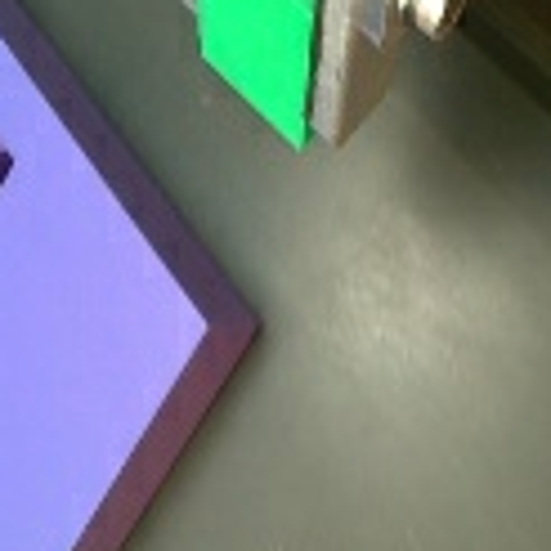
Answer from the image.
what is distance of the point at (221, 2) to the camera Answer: Maybe 14.1 cm.
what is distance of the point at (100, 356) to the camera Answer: Maybe 26.1 cm.
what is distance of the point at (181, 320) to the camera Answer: Maybe 25.0 cm.
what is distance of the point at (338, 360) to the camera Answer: Maybe 28.6 cm.
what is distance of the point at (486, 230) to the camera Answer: Maybe 26.8 cm.
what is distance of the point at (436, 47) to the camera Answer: Maybe 27.5 cm.
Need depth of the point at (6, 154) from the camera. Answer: Around 31.0 cm.
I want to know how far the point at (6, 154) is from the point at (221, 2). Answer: It comes to 20.2 cm.
